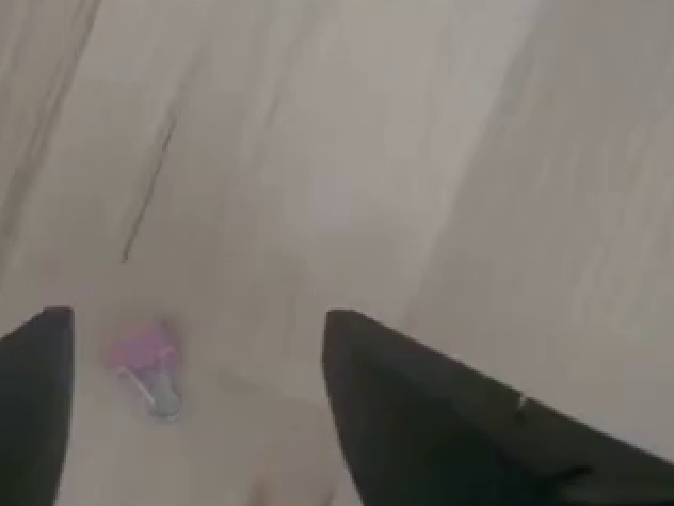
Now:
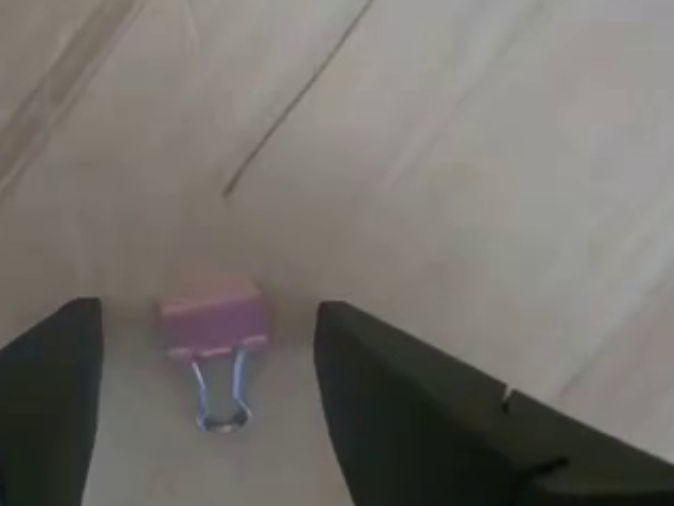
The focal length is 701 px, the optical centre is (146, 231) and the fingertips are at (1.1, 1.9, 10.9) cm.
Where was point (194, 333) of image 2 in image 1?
[127, 353]
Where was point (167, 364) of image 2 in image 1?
[120, 381]
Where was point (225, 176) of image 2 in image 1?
[122, 242]
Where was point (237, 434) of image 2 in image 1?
[177, 421]
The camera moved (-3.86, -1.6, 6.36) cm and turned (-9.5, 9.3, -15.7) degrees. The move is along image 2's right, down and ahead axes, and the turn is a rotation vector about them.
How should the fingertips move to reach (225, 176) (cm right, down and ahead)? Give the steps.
Match in image 1: (122, 242)
Lens distortion: small
With the camera's turn undone = (122, 242) rotated by (9.5, -9.3, 15.7) degrees = (21, 102)
Disparity in x = 21 - 225 = -204 px
Pixels from centre = 21 - 146 = -125 px
Depth = (focal length * move right - pixels from centre * move ahead) / disparity = (701 * (-3.86) - (-125) * 6.36) / (-204) = (-2705.86 - (-795)) / (-204) = -1910.86 / (-204) = 9.4 cm
Right of the camera = (x - centre x) * depth / focal length = (225 - 146) * 9.4 / 701 = 1.1 cm
Down from the camera = (y - centre y) * depth / focal length = (176 - 231) * 9.4 / 701 = -0.7 cm
Offset = (right, down, depth) - fingertips = (1.1, -0.7, 9.4) - (1.1, 1.9, 10.9) = (0.0, -2.6, -1.5) cm
Between the fingers? no
